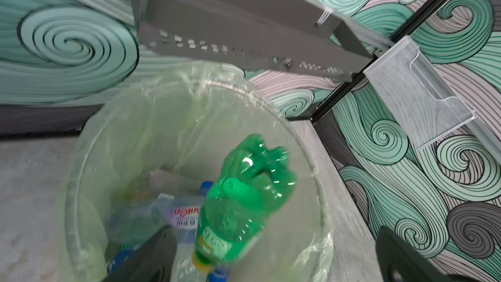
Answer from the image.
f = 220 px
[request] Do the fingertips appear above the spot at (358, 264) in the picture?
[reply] Yes.
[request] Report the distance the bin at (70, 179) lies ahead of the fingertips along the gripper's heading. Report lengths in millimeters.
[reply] 61 mm.
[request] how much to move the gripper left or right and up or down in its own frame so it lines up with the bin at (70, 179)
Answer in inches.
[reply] Left 5.8 in / down 1.0 in.
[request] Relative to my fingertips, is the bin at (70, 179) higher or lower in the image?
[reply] Higher.
